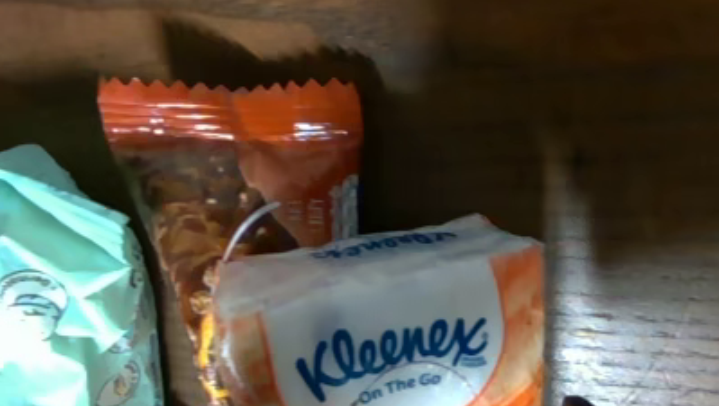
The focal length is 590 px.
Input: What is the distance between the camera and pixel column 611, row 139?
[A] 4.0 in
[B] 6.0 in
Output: A
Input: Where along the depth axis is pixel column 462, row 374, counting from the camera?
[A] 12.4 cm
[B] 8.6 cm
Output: B
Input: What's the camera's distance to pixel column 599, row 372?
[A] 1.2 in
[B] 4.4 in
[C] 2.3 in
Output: B
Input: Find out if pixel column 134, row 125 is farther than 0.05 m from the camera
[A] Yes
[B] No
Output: A
